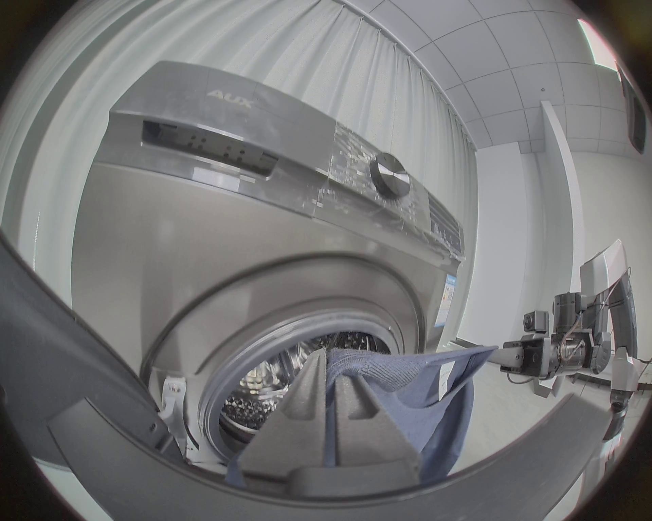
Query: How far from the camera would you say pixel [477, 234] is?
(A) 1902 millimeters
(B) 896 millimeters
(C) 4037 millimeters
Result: (A) 1902 millimeters
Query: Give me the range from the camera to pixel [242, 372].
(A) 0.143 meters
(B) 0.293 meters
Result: (A) 0.143 meters
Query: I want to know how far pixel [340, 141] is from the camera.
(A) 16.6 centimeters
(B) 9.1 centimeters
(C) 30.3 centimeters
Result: (A) 16.6 centimeters
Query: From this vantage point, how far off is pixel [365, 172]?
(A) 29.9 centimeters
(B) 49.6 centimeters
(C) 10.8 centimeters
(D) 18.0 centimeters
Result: (D) 18.0 centimeters
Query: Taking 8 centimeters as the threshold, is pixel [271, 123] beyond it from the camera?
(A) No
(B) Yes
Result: (B) Yes
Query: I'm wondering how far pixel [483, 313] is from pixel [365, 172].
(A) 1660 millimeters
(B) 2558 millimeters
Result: (B) 2558 millimeters
